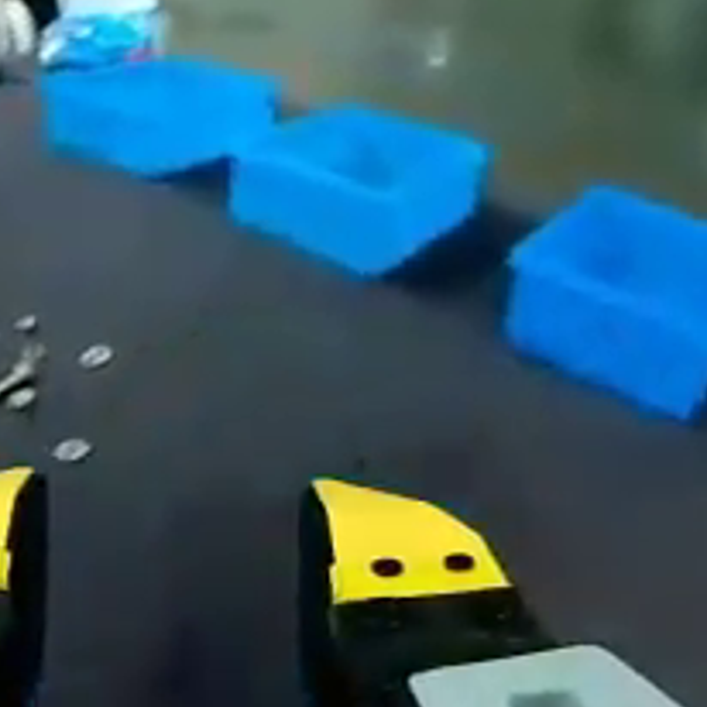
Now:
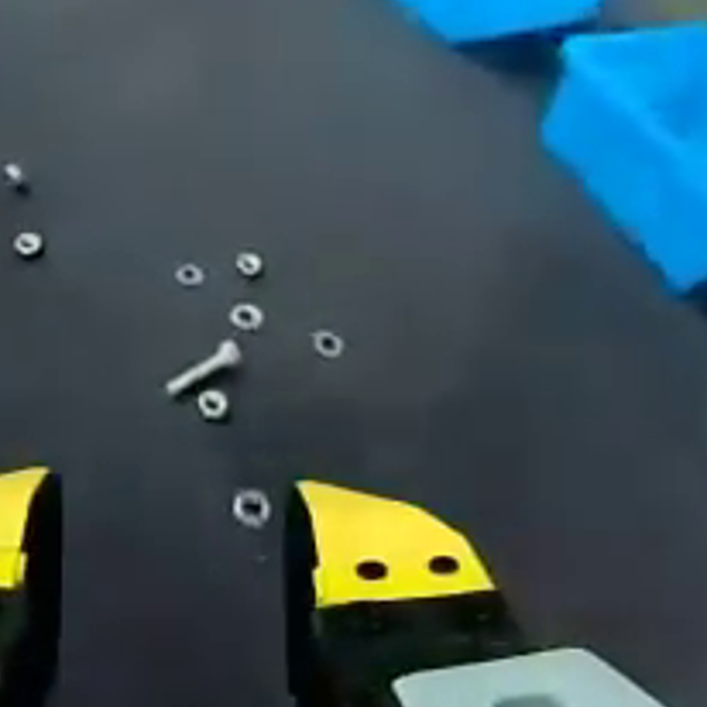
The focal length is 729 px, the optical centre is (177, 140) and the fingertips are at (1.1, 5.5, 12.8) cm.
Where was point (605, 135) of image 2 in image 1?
[283, 193]
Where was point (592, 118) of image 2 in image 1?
[268, 185]
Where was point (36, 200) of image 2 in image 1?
out of view
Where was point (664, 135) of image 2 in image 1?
[335, 179]
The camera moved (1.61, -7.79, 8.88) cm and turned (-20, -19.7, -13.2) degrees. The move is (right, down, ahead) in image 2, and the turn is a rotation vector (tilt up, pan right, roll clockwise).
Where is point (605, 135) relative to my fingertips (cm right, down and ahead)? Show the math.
Match in image 1: (283, 193)
Lens distortion: noticeable, but triangulation still works here
With the camera's turn undone = (283, 193) rotated by (20, 19.7, 13.2) degrees = (587, -17)
Parallax in y = -17 - 135 = -152 px
Pixels from centre = -17 - 140 = -157 px
Depth = (focal length * move down - pixels from centre * move ahead) / parallax = (729 * (-7.79) - (-157) * 8.88) / (-152) = (-5678.91 - (-1394.16)) / (-152) = -4284.75 / (-152) = 28.2 cm
Right of the camera: about 18.9 cm
Down from the camera: about -0.2 cm
Offset = (right, down, depth) - fingertips = (18.9, -0.2, 28.2) - (1.1, 5.5, 12.8) = (17.8, -5.7, 15.4) cm
Would closing now pinch that exact spot? no
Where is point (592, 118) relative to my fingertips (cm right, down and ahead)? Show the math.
Match in image 1: (268, 185)
Lens distortion: noticeable, but triangulation still works here
With the camera's turn undone = (268, 185) rotated by (20, 19.7, 13.2) degrees = (572, -30)
Parallax in y = -30 - 118 = -148 px
Pixels from centre = -30 - 140 = -170 px
Depth = (focal length * move down - pixels from centre * move ahead) / parallax = (729 * (-7.79) - (-170) * 8.88) / (-148) = (-5678.91 - (-1509.6)) / (-148) = -4169.31 / (-148) = 28.2 cm
Right of the camera: about 18.1 cm
Down from the camera: about -1.0 cm
Offset = (right, down, depth) - fingertips = (18.1, -1.0, 28.2) - (1.1, 5.5, 12.8) = (17.0, -6.5, 15.4) cm
Would closing now pinch that exact spot? no
